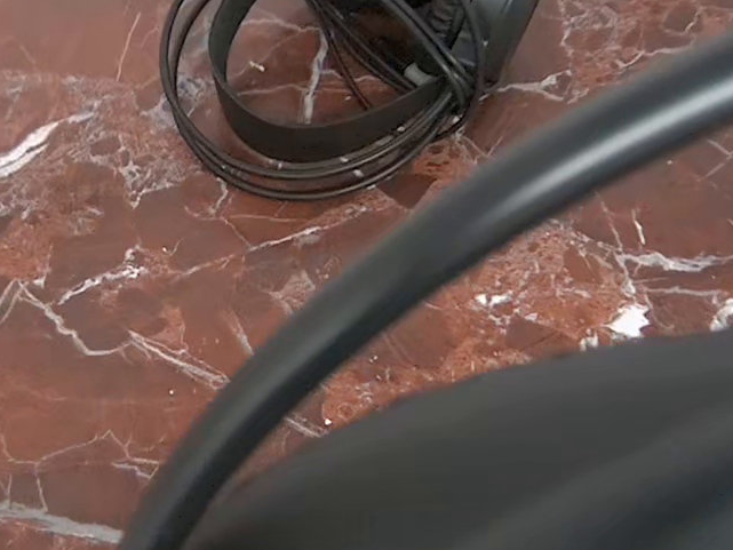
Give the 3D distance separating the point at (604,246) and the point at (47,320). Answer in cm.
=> They're about 31.2 centimetres apart.
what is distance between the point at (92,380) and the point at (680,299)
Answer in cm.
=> I get 31.2 centimetres.
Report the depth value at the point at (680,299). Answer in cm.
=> It's roughly 47.2 centimetres from the lens.
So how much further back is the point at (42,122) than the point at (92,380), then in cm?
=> Roughly 7.5 centimetres.
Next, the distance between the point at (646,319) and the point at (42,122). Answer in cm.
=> About 36.8 centimetres.
